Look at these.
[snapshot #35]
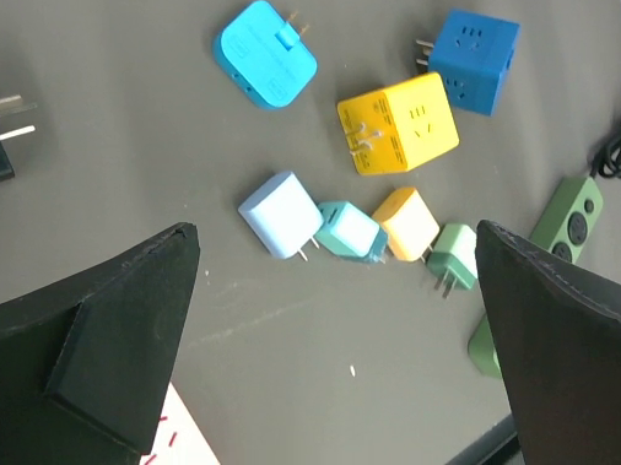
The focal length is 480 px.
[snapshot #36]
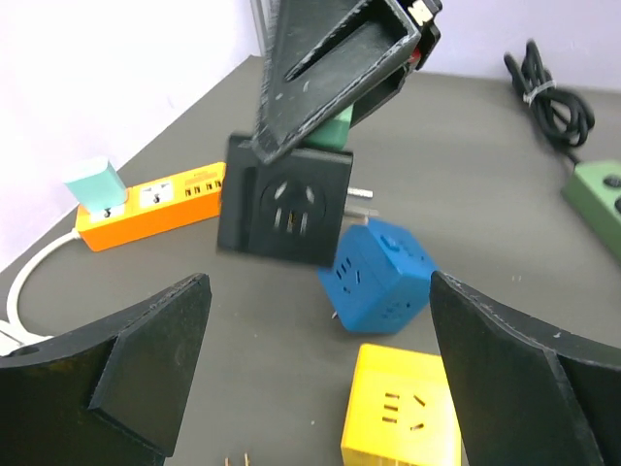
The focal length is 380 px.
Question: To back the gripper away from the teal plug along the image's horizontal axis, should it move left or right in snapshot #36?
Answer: Right.

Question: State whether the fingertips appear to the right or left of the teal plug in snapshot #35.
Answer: Left.

